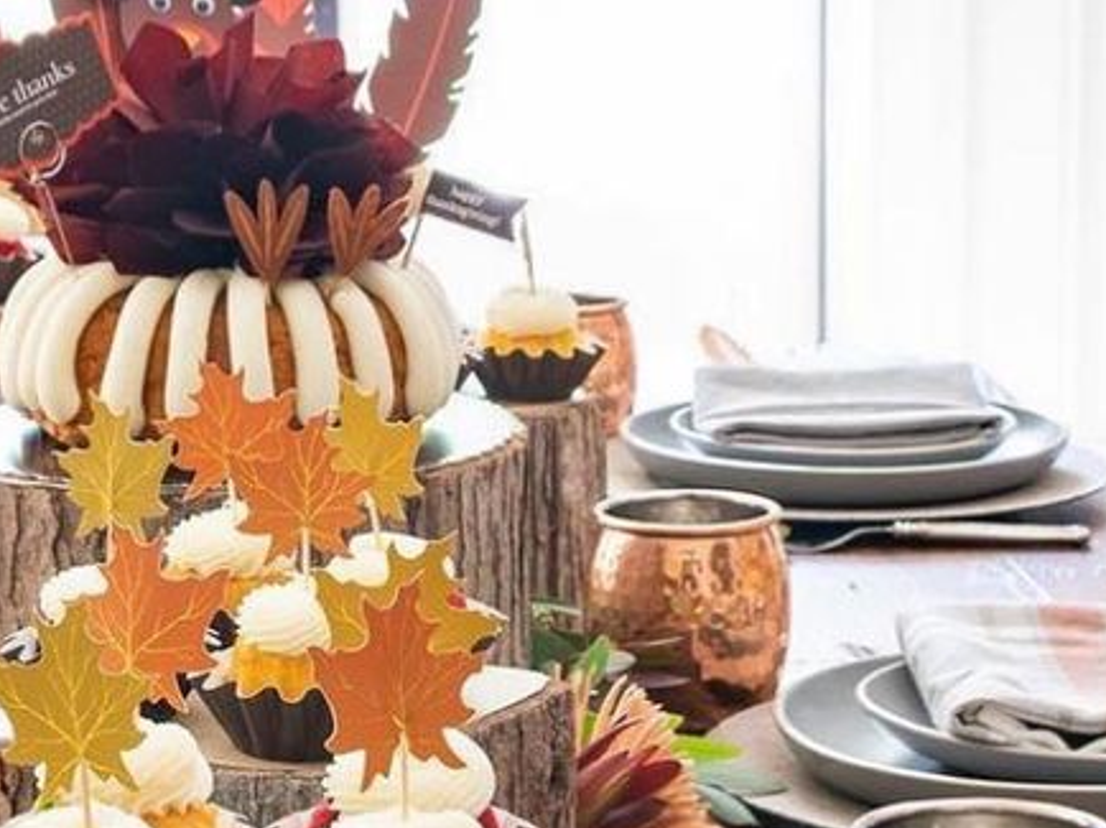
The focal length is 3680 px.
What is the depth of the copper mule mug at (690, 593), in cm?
170.8
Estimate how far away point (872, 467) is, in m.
2.248
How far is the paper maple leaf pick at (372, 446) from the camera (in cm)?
104.7
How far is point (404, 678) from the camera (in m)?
0.849
